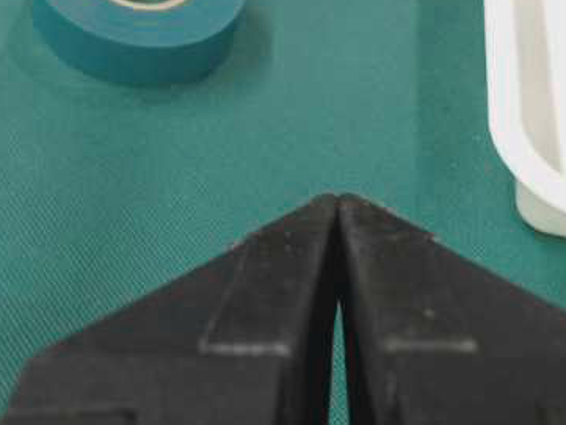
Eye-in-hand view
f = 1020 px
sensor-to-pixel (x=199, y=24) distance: 31.9 cm
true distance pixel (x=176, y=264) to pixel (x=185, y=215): 1.7 cm
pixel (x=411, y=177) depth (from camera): 31.2 cm
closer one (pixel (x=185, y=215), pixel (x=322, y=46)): Pixel (x=185, y=215)
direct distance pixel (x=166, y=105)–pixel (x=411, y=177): 7.9 cm
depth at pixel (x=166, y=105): 31.9 cm
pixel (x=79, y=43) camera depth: 31.3 cm
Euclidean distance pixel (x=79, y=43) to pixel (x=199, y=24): 3.7 cm
